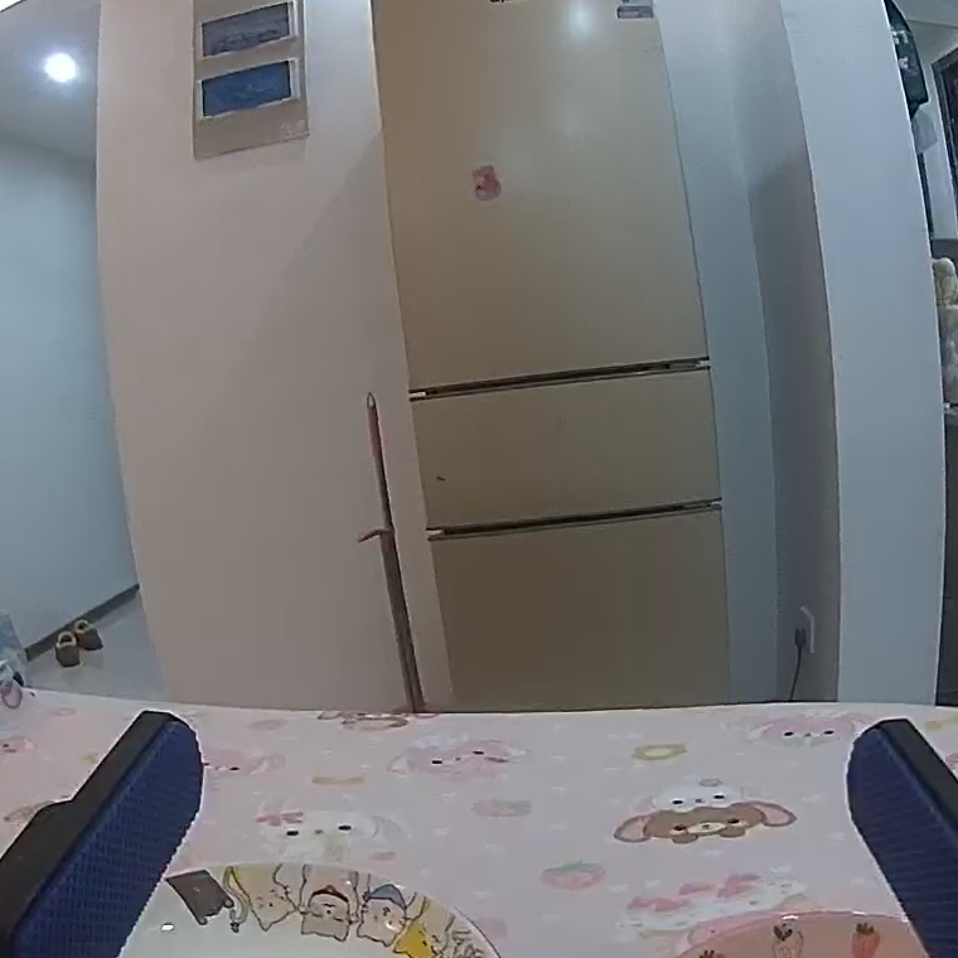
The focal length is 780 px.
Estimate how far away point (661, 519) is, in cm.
132.5
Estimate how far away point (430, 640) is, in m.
1.73
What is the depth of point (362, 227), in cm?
175.9
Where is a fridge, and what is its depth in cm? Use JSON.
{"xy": [538, 214], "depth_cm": 125.9}
